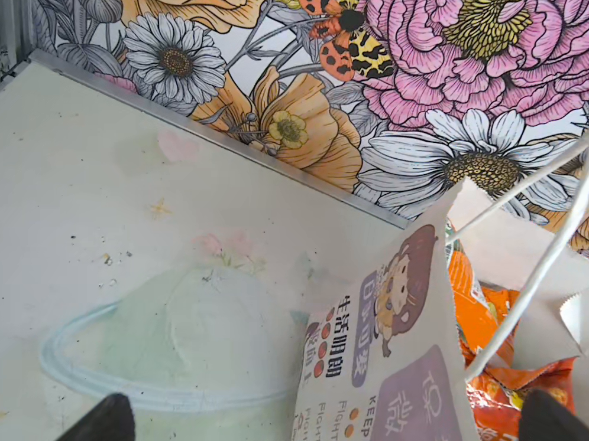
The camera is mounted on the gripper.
how much farther point (89, 85) is than point (489, 362) (cm)	26.1
depth to point (168, 203) (cm)	48.0
point (252, 33) camera depth (cm)	47.1
point (112, 405)/point (283, 189) farther from lens	point (283, 189)
point (283, 189)–point (89, 85) distance (cm)	28.0
depth reading for point (124, 62) (cm)	53.5
